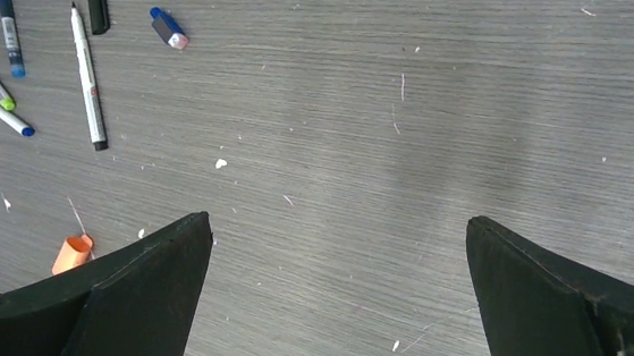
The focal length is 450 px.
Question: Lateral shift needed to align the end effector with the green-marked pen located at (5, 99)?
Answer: 332 millimeters left

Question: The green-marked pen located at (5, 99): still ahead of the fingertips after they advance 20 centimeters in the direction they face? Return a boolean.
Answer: true

